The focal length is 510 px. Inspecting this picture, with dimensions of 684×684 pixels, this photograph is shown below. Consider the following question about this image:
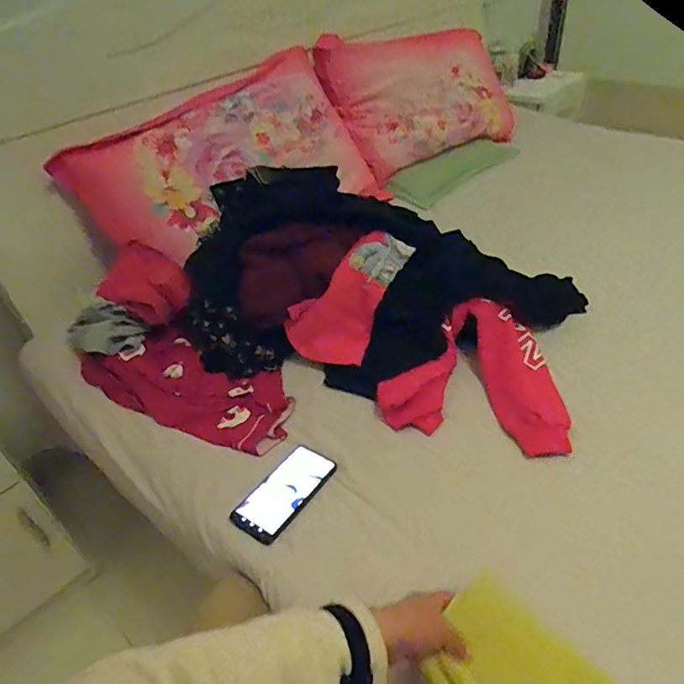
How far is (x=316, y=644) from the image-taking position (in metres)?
0.392

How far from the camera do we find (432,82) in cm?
156.0

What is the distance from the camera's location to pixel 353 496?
2.438 ft

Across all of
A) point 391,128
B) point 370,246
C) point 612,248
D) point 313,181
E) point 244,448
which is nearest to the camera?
point 244,448

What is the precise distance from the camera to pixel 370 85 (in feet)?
4.678

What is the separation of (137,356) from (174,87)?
1.951 feet

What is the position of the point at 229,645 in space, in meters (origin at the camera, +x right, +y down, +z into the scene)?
(-0.079, 0.215, 0.361)

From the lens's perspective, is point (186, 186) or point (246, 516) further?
point (186, 186)

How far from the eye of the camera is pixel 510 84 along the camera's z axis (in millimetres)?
1990

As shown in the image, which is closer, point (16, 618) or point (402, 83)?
point (16, 618)

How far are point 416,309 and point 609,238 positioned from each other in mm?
725

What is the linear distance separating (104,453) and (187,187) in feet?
1.927

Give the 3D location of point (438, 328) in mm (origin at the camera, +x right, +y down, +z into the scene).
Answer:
(170, -23, 901)

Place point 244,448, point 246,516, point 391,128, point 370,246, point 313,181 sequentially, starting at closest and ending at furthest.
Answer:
point 246,516
point 244,448
point 370,246
point 313,181
point 391,128

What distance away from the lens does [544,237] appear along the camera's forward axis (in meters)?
1.339

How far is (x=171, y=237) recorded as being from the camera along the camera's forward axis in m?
1.023

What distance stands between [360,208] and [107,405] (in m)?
0.654

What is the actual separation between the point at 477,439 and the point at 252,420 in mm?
369

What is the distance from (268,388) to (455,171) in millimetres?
989

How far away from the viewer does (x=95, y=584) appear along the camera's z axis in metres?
1.138

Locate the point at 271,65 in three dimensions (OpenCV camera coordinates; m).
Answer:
(-0.173, -0.684, 1.262)

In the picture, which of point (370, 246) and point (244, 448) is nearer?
point (244, 448)

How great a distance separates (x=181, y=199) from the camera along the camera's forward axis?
3.410 feet
